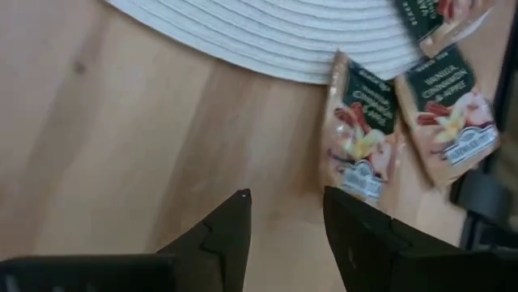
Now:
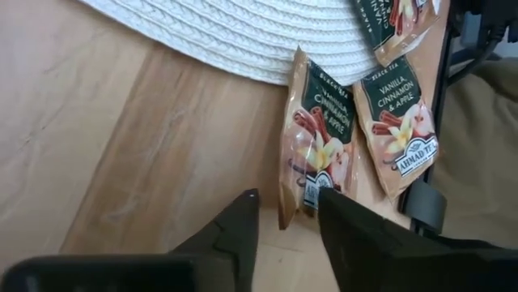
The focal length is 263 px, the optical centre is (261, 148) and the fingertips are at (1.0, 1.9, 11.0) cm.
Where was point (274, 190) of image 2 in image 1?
[315, 176]
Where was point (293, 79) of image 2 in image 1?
[333, 78]
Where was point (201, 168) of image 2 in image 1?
[255, 156]
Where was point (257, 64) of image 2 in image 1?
[300, 68]
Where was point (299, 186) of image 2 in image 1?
[339, 173]
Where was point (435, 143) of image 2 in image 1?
[494, 132]
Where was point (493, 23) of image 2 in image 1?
out of view
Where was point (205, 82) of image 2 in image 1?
[257, 87]
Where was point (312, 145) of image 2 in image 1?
[352, 137]
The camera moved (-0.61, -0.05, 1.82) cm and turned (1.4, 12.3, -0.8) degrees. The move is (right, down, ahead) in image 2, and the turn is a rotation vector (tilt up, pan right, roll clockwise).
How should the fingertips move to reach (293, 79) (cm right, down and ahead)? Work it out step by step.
Same point in image 1: (333, 78)
Lens distortion: small
Without the rotation = (333, 78) rotated by (-1.4, -12.3, 0.8) degrees = (275, 88)
Disparity in x = 275 - 293 = -18 px
Pixels from centre = 275 - 261 = 14 px
Depth = (focal length * move right - pixels from centre * move ahead) / disparity = (263 * (-0.61) - 14 * 1.82) / (-18) = (-160.43 - 25.48) / (-18) = -185.91 / (-18) = 10.3 cm
Right of the camera = (x - centre x) * depth / focal length = (293 - 261) * 10.3 / 263 = 1.3 cm
Down from the camera = (y - centre y) * depth / focal length = (79 - 148) * 10.3 / 263 = -2.7 cm
From the fingertips = (right, down, depth) - fingertips = (1.3, -2.7, 10.3) - (1.0, 1.9, 11.0) = (0.3, -4.6, -0.7) cm
Would the fingertips close on that exact spot? no
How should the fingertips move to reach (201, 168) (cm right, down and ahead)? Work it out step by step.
Same point in image 1: (255, 156)
Lens distortion: small
Without the rotation = (255, 156) rotated by (-1.4, -12.3, 0.8) degrees = (197, 162)
Disparity in y = 162 - 168 = -6 px, too small to triangulate
Depth: about 9.1 cm
Right of the camera = (x - centre x) * depth / focal length = (201 - 261) * 9.1 / 263 = -2.1 cm
Down from the camera = (y - centre y) * depth / focal length = (168 - 148) * 9.1 / 263 = 0.7 cm
From the fingertips = (right, down, depth) - fingertips = (-2.1, 0.7, 9.1) - (1.0, 1.9, 11.0) = (-3.1, -1.2, -1.9) cm
Would the fingertips close on that exact spot? no
